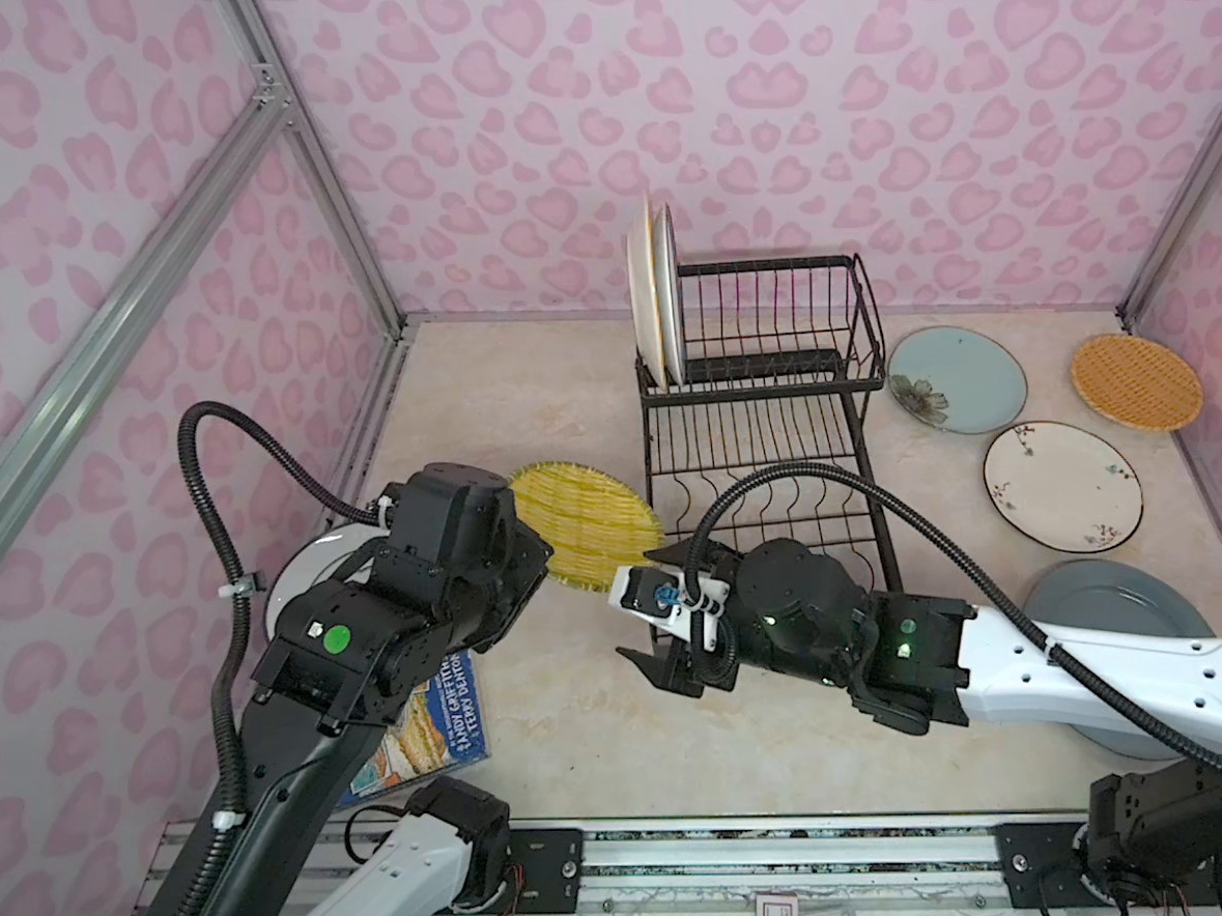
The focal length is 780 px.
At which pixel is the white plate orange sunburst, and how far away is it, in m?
(672, 328), 0.917 m
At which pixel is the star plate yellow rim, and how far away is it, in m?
(642, 252), 0.725 m
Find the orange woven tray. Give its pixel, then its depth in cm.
(1139, 383), 112.7 cm
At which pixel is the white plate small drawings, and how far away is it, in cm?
(1057, 484), 102.4 cm
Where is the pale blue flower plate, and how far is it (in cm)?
(961, 380), 113.2 cm
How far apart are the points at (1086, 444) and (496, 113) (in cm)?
90.0
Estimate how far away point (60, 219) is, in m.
0.672
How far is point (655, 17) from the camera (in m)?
0.919
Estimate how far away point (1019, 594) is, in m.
0.927
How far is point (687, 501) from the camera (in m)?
0.986
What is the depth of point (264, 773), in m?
0.411
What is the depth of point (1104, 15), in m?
0.915
